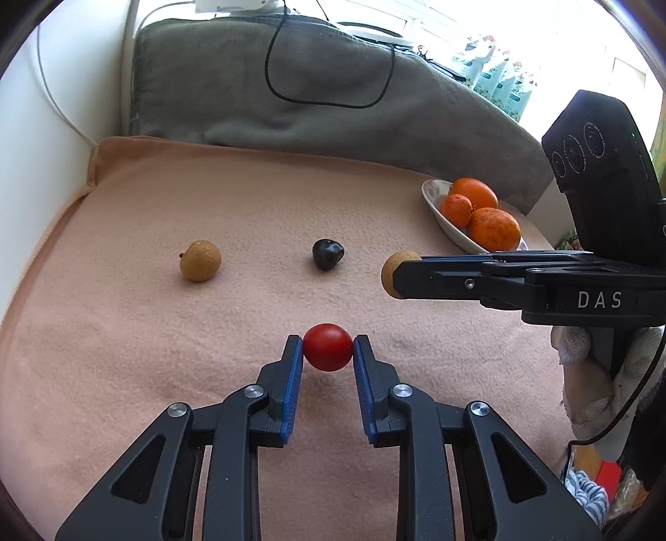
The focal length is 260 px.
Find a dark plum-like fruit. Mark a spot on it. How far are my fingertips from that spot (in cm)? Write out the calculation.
Where the fingertips would meet: at (327, 343), depth ≈ 13.1 cm
Dark plum-like fruit: at (328, 254), depth ≈ 19.4 cm
Ahead = object depth − fingertip depth = 19.4 − 13.1 = 6.3 cm
Right of the fingertips ≈ 0.0 cm
Down from the fingertips ≈ -5.2 cm
Straight-line distance = √(ahead² + right² + down²) = √(6.3² + 0.0² + (-5.2)²) = 8.2 cm
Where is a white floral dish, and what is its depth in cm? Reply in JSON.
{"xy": [450, 228], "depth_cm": 25.9}
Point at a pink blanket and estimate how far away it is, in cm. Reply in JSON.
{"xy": [250, 208], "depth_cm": 22.9}
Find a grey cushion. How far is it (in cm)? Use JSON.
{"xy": [333, 112], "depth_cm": 27.8}
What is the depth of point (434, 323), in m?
0.187
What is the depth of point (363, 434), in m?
0.119
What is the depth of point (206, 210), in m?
0.212
